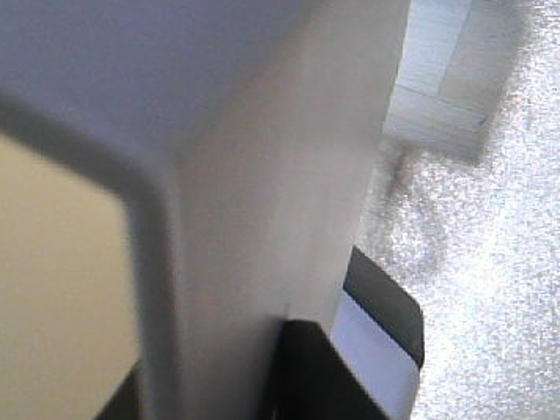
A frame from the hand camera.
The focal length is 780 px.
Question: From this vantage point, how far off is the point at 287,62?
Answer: about 79 mm

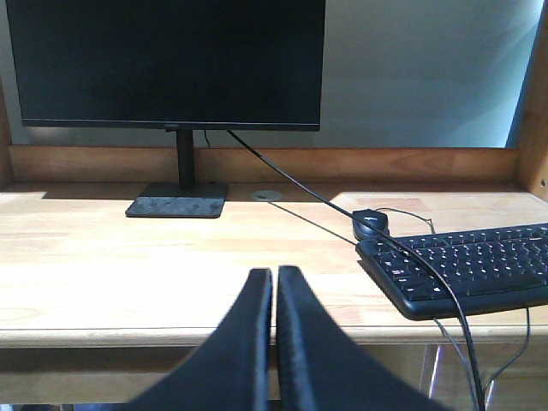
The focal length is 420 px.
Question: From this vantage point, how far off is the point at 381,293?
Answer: about 551 mm

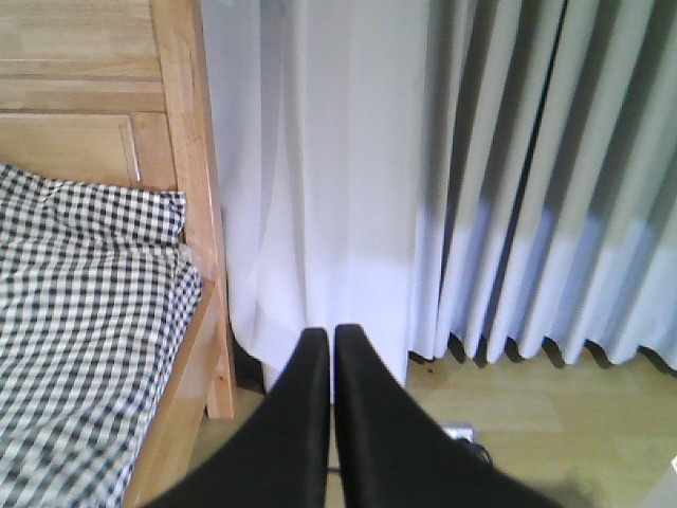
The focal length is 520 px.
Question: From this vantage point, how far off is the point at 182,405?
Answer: about 830 mm

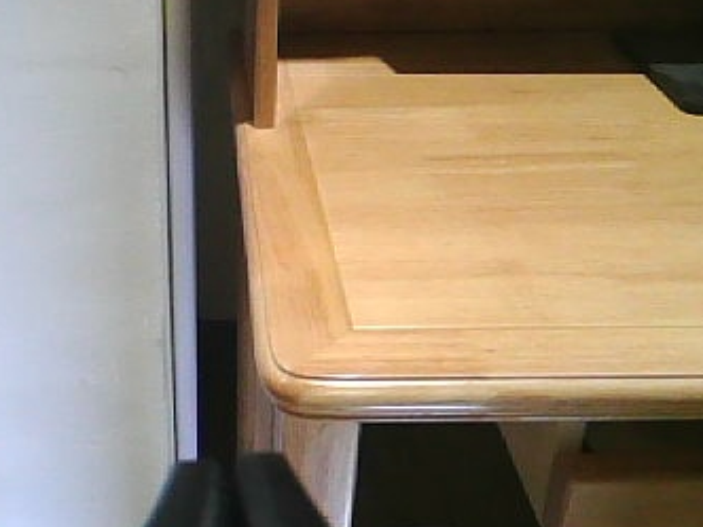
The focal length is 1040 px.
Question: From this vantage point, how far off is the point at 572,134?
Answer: about 726 mm

